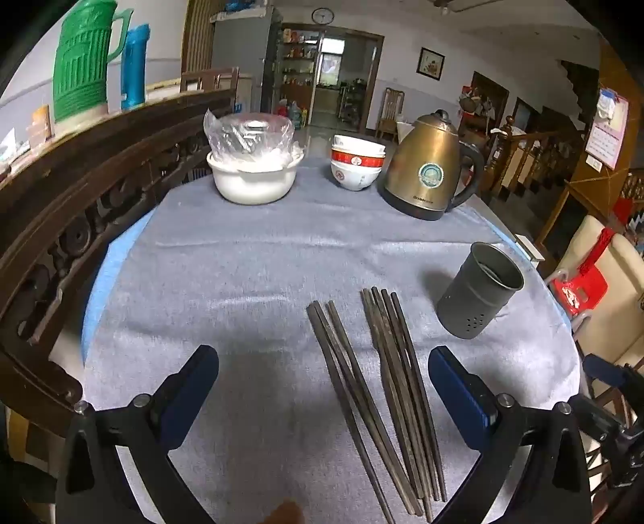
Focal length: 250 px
I need to know which of point (349, 265) and point (287, 82) is farther from the camera.
=> Point (287, 82) is further away.
What is the depth value of point (150, 186)? Roughly is fine.
=> I'd estimate 431 mm.
How far does point (220, 351) lie from the point of view of this shot? Roughly is fine.
=> Somewhere near 190 mm.
Depth to point (523, 369), please. Roughly is fine.
=> I'd say 205 mm.
How far is point (477, 288) from where the picture was taken? Roughly is fine.
=> Approximately 199 mm.
How far do you reckon point (119, 210) is from point (477, 288)? Roughly is fine.
=> About 568 mm, straight-line.
how far away is point (287, 82) from point (523, 369)
Roughly is fine.
=> It's about 4782 mm.
